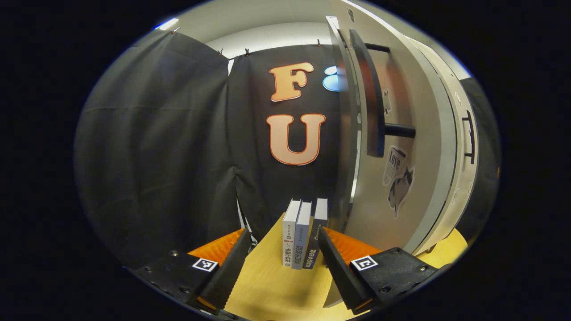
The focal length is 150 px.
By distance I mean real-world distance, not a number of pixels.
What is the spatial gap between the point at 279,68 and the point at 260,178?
2.557 ft

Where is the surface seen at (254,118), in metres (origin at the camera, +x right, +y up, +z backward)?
(-0.173, 0.286, -0.780)

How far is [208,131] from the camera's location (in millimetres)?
660

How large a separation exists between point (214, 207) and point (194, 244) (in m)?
0.280

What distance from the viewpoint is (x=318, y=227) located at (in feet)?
1.036

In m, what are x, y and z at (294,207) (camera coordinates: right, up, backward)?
(0.029, -0.156, -0.417)

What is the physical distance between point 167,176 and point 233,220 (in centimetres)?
49.9

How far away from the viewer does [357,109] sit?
0.829 ft

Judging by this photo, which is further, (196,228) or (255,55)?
(255,55)

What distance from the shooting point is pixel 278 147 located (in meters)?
0.750

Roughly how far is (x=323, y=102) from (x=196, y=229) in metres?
0.980

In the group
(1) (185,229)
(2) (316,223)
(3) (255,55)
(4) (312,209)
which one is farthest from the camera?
(3) (255,55)

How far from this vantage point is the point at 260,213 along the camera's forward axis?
836 mm

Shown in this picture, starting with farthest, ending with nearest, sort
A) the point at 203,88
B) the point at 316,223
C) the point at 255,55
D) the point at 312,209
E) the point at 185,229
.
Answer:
the point at 255,55
the point at 203,88
the point at 185,229
the point at 312,209
the point at 316,223

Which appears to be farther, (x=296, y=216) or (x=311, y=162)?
(x=311, y=162)

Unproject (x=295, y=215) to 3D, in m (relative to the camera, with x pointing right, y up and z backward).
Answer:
(0.029, -0.162, -0.358)

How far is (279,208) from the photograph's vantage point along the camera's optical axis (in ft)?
2.639

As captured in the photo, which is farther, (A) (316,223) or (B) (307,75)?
(B) (307,75)

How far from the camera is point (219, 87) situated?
708 mm

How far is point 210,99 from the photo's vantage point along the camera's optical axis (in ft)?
2.136

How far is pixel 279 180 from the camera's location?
777mm

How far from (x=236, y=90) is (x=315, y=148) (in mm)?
646

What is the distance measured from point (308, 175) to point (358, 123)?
486 millimetres
